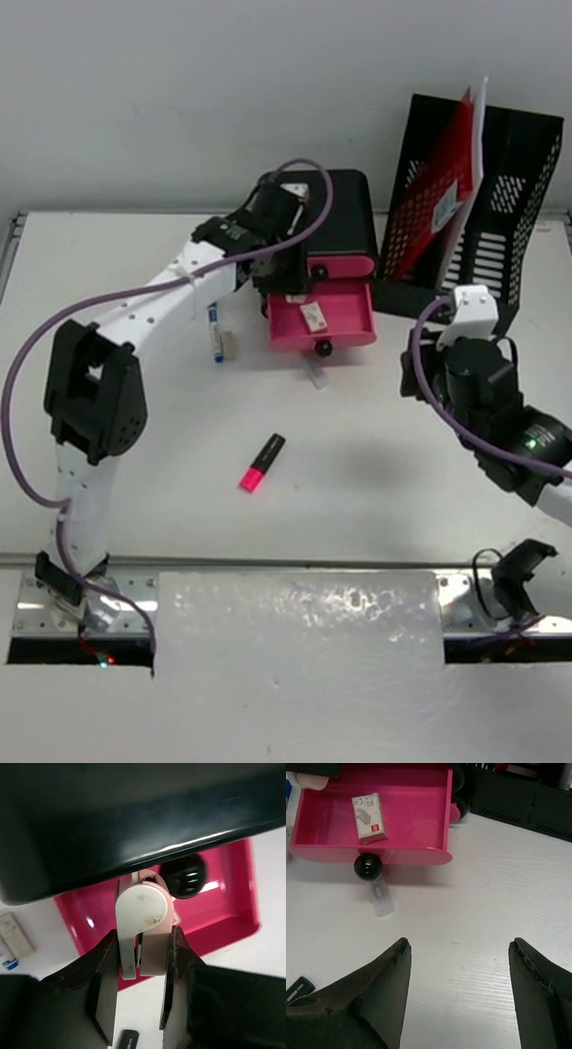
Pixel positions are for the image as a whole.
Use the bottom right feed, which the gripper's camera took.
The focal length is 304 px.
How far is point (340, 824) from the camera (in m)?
0.356
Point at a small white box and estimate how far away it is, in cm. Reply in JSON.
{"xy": [370, 816], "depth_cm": 34.1}
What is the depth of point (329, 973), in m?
0.364
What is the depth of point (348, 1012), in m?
0.068
